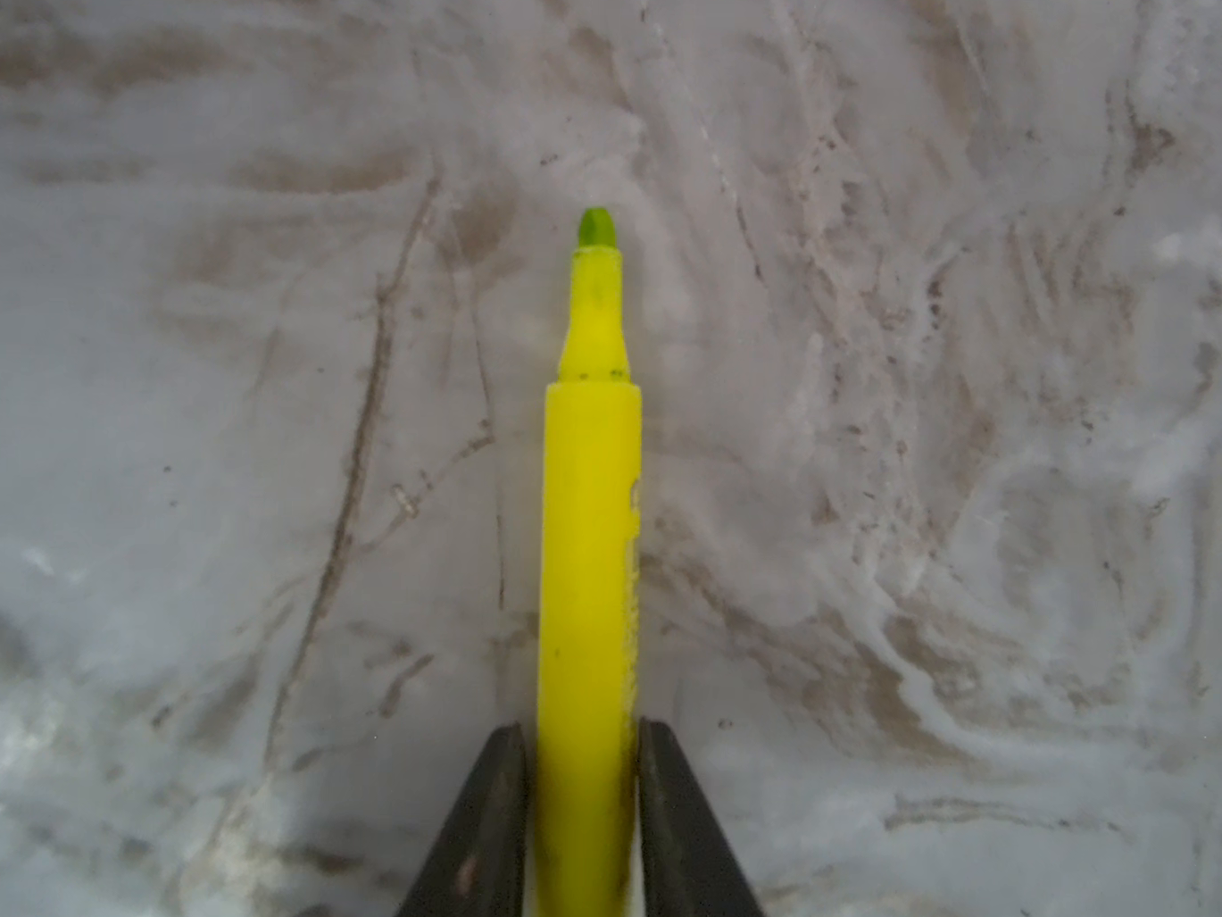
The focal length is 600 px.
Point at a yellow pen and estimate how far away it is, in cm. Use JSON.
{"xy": [588, 614], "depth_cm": 8.8}
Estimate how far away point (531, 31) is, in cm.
10.1
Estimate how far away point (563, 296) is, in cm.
10.1
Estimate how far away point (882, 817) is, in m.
0.111
